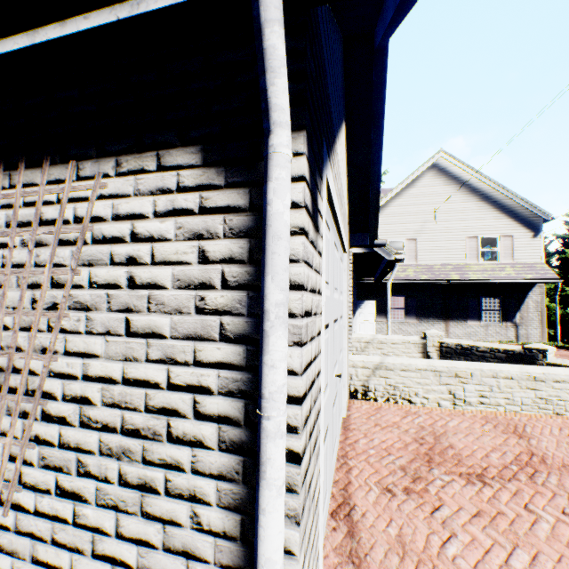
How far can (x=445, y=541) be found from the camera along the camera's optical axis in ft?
9.21

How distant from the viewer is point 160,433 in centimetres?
131

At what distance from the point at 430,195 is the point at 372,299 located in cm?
727

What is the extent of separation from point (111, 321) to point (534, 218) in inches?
832

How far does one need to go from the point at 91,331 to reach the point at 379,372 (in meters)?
5.40

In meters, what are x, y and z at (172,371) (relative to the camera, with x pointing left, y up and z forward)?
(0.52, -0.40, 1.32)

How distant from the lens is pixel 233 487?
1.21 metres

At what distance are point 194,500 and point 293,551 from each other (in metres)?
0.46

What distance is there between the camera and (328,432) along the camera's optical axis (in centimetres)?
268

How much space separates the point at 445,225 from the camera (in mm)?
17062

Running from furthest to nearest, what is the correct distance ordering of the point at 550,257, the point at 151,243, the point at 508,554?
the point at 550,257, the point at 508,554, the point at 151,243

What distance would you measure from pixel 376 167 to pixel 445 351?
5.41m

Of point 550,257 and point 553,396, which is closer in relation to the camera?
point 553,396

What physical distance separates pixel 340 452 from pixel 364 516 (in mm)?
1260

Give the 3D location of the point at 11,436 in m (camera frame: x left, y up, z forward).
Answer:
(1.45, -0.81, 1.51)

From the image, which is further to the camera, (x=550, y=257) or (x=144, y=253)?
(x=550, y=257)

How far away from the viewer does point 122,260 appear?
144cm

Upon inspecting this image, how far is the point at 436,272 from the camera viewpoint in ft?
53.6

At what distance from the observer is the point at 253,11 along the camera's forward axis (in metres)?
1.02

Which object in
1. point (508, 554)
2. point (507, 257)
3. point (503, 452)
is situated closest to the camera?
point (508, 554)

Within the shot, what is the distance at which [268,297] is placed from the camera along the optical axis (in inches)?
42.9

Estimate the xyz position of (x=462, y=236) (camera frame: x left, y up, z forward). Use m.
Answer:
(-10.51, 2.86, 16.78)

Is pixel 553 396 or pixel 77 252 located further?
pixel 553 396
